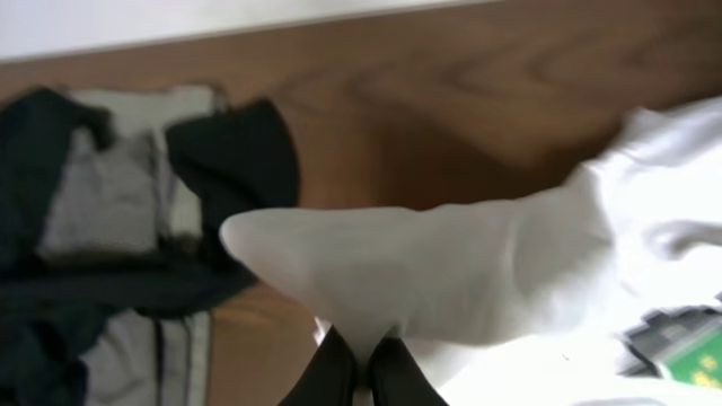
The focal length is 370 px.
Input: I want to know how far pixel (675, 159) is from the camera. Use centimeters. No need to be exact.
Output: That's 27 centimeters.
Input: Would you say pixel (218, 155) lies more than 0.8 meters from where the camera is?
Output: Nope
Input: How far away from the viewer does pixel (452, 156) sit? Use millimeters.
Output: Depth: 389 millimeters.
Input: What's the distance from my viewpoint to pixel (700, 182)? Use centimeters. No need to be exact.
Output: About 27 centimeters.
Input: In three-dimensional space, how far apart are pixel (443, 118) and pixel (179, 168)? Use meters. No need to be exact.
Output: 0.28 meters
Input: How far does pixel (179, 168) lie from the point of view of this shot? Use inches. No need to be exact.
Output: Maybe 15 inches.
